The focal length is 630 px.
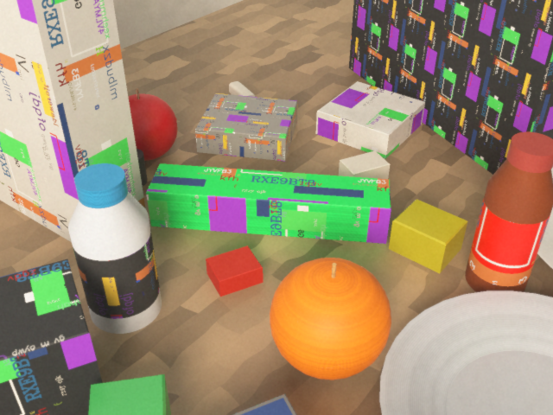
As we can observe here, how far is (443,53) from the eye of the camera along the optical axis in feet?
2.00

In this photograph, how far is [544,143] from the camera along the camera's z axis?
0.41m

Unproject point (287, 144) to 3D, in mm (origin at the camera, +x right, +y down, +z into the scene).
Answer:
(11, -61, 613)

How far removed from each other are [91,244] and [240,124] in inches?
10.18

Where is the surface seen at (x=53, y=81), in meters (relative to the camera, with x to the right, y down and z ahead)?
(-0.145, -0.082, 0.415)

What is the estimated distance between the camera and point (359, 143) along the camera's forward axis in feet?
2.05

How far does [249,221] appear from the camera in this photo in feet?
1.69

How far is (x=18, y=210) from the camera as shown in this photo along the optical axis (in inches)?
21.55

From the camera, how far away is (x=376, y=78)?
73.0 cm

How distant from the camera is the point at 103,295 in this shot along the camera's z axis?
417mm

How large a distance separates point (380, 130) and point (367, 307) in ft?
0.89

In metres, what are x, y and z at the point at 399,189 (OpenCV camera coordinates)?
(0.113, -0.016, 0.575)

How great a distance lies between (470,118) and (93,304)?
1.265 feet

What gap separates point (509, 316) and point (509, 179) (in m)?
0.10

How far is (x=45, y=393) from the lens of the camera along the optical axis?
35.7cm

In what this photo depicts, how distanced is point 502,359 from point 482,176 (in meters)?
0.23

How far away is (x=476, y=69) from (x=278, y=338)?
1.102 feet

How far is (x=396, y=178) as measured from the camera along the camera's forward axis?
23.22 inches
